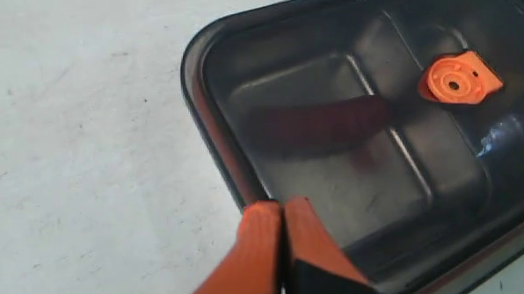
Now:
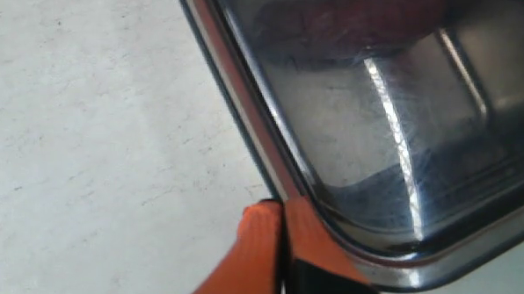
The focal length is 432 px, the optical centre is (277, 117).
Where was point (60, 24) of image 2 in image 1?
[81, 127]
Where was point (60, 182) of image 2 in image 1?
[72, 260]
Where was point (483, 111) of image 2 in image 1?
[429, 194]
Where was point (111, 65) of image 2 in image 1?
[121, 159]
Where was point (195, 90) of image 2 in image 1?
[190, 179]
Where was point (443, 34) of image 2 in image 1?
[393, 132]
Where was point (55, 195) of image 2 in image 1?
[68, 271]
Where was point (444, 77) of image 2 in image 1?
[396, 166]
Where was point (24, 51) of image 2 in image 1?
[50, 149]
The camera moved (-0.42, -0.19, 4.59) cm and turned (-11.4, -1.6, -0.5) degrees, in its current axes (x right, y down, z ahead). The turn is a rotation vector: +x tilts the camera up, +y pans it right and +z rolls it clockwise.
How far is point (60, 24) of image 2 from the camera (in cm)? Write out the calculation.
Same point in image 1: (81, 127)
Lens distortion: small
With the camera's turn undone = (81, 127) rotated by (11.4, 1.6, 0.5) degrees = (93, 39)
Parallax in x = 93 − 60 = 33 px
Pixels from centre = 93 − 277 = -184 px
Depth = (focal length × move right − pixels from centre × move ahead) ÷ parallax = (432 × (-0.42) − (-184) × 4.59) ÷ 33 = (-181.44 − (-844.56)) ÷ 33 = 663.12 ÷ 33 = 20.1 cm
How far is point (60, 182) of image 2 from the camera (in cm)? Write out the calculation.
Same point in image 1: (72, 260)
Lens distortion: small
With the camera's turn undone = (72, 260) rotated by (11.4, 1.6, 0.5) degrees = (94, 167)
Parallax in x = 94 − 60 = 34 px
Pixels from centre = 94 − 277 = -183 px
Depth = (focal length × move right − pixels from centre × move ahead) ÷ parallax = (432 × (-0.42) − (-183) × 4.59) ÷ 34 = (-181.44 − (-839.97)) ÷ 34 = 658.53 ÷ 34 = 19.4 cm
